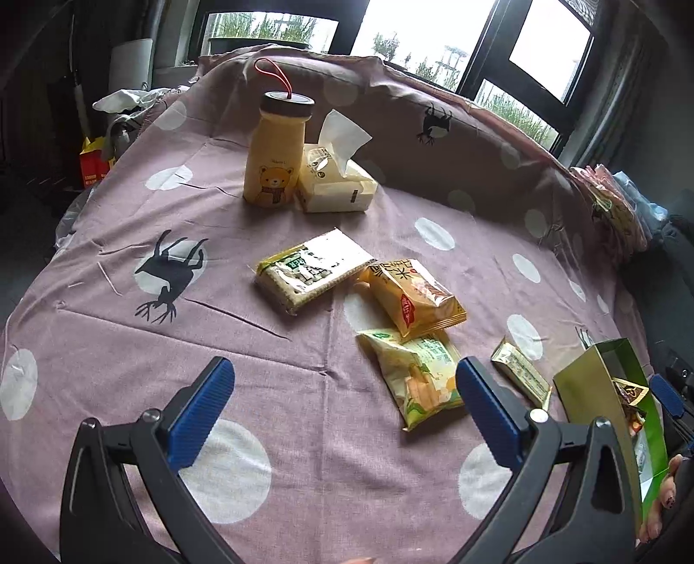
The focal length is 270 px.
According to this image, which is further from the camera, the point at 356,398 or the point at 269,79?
the point at 269,79

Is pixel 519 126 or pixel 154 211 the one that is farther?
pixel 519 126

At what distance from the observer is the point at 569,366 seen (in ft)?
0.710

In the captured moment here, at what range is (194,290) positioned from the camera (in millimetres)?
197

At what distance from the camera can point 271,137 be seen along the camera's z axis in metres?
0.249

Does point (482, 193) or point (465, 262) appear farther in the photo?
point (482, 193)

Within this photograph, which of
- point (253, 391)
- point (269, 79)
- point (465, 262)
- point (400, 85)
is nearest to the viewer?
point (253, 391)

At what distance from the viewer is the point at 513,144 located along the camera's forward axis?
1.577 ft

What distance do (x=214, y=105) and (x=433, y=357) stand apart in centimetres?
52.6

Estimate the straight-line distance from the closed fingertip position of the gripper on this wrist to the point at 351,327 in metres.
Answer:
0.093

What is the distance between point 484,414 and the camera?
7.9 cm

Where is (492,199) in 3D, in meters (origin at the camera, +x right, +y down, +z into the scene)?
(0.319, -0.185, 0.504)

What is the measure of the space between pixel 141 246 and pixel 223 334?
13.3 cm

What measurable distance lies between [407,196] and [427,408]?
364mm

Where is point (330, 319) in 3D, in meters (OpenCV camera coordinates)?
(-0.015, 0.030, 0.222)

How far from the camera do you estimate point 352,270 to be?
246 mm

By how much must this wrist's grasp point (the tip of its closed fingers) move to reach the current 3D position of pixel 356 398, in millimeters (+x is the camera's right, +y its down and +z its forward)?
(6, 49, 50)

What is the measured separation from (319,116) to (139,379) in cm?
48.3

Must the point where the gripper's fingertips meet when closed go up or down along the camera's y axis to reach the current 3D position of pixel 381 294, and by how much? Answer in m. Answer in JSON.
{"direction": "up", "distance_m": 0.025}

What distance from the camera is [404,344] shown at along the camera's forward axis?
0.206 meters

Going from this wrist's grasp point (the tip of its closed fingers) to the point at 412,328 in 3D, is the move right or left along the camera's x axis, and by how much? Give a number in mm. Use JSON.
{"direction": "right", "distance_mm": 53}

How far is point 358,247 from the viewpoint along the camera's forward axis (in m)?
0.269

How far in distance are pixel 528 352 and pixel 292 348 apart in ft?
0.876

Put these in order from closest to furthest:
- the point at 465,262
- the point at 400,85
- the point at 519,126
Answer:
1. the point at 465,262
2. the point at 400,85
3. the point at 519,126

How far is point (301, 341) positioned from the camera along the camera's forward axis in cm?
20.1

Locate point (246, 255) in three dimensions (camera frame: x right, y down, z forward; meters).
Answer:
(-0.098, -0.027, 0.242)

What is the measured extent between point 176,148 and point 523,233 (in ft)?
2.284
